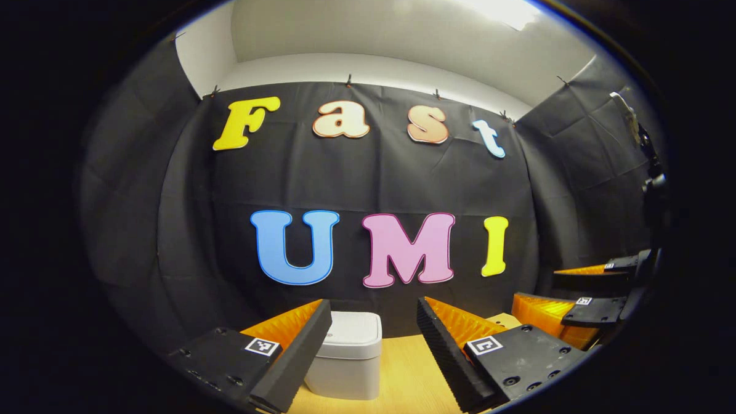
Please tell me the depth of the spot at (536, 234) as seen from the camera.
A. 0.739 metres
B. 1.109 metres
A
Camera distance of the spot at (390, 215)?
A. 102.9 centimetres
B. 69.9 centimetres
B
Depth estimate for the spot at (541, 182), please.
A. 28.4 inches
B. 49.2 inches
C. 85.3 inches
A
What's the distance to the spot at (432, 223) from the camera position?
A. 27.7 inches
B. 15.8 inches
A
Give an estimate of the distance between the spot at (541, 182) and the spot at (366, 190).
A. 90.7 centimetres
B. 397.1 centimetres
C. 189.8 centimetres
A
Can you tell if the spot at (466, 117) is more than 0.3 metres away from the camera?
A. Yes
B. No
A
